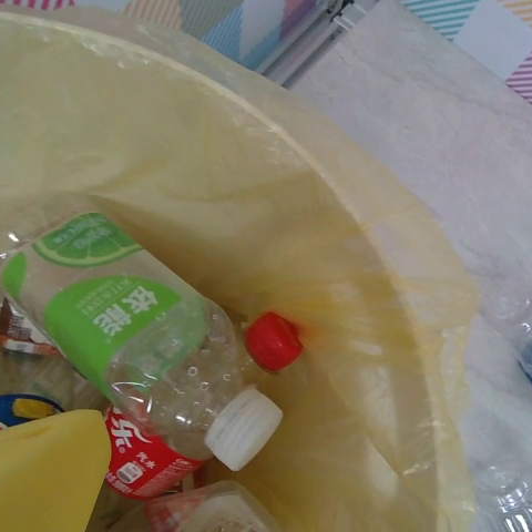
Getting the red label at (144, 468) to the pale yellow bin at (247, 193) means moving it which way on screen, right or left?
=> right
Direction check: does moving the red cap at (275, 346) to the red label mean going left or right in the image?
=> left
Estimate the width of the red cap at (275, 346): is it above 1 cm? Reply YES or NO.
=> YES
